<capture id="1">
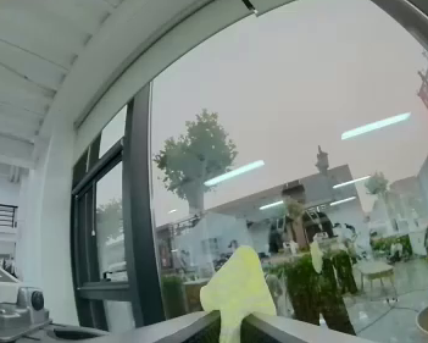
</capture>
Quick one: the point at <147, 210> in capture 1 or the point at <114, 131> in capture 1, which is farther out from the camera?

the point at <114, 131> in capture 1

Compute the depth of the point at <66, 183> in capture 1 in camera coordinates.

142 cm

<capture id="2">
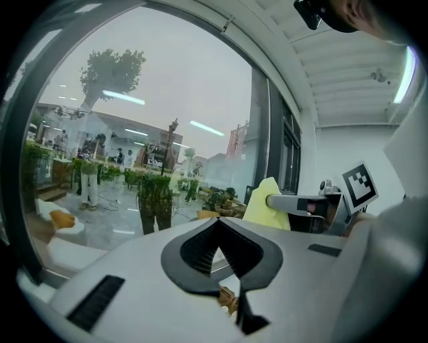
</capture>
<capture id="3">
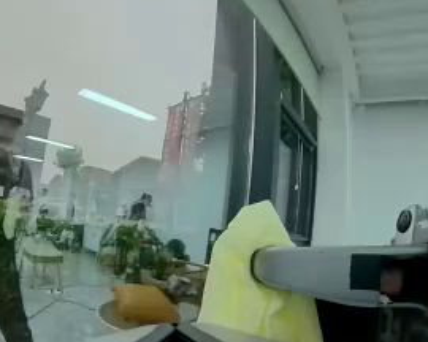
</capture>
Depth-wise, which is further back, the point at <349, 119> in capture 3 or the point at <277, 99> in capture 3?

the point at <349, 119> in capture 3

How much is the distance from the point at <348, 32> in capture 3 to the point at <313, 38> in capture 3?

37 cm

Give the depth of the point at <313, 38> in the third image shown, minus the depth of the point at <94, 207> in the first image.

63 cm

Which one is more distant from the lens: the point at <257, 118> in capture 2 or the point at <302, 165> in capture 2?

the point at <302, 165> in capture 2

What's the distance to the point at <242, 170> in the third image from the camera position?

127 cm

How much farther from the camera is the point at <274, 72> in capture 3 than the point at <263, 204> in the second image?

115 cm

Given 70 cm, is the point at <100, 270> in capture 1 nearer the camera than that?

no

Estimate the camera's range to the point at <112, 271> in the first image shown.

95 cm

